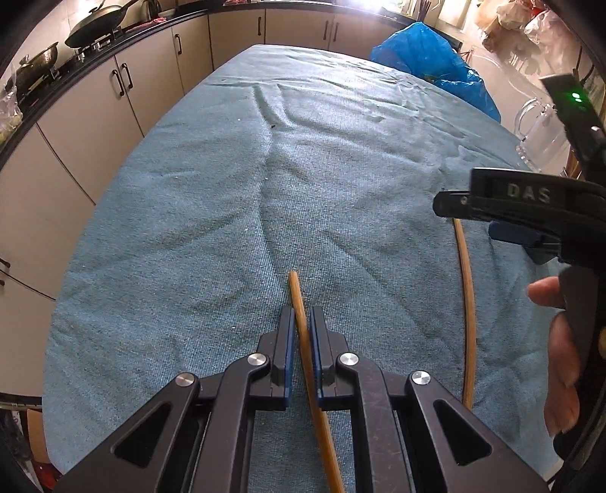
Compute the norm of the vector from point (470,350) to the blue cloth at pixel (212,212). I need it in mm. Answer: 207 mm
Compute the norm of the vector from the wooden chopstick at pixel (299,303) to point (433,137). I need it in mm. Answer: 259 mm
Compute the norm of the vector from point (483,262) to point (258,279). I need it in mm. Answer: 188 mm
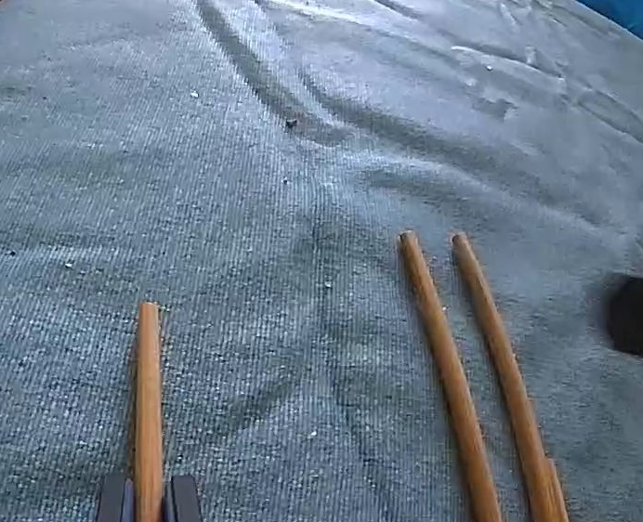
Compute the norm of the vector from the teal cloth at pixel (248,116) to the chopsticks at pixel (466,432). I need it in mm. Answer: 130 mm
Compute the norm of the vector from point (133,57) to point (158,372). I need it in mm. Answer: 137 mm
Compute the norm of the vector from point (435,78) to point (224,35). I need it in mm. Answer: 101 mm
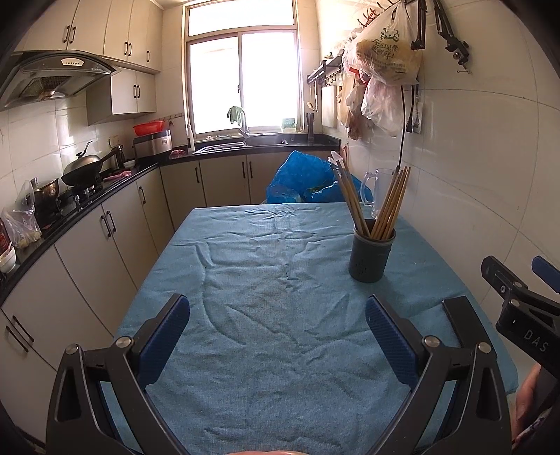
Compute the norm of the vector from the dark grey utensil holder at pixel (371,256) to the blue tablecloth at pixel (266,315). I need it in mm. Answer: 208 mm
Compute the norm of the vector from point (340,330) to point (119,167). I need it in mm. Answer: 1949 mm
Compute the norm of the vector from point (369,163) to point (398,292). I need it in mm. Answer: 901 mm
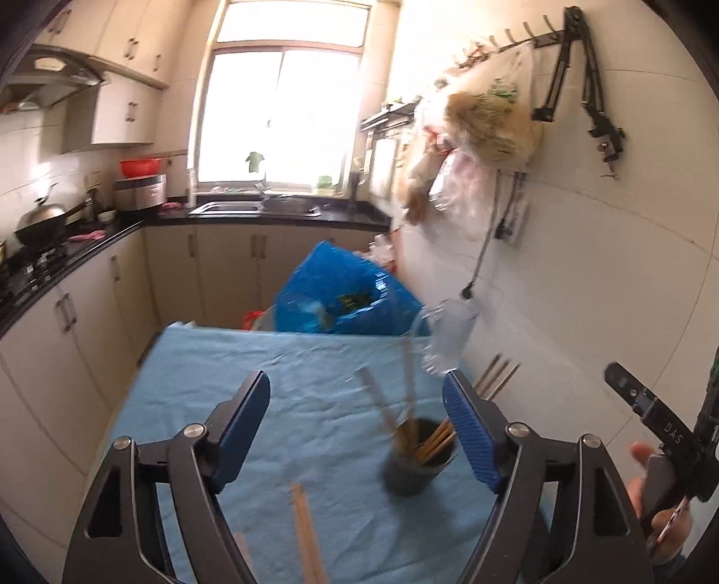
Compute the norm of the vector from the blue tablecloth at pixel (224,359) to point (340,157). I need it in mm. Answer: 1773 mm
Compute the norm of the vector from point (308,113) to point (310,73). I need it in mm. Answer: 337 mm
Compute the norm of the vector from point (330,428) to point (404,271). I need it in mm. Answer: 983 mm
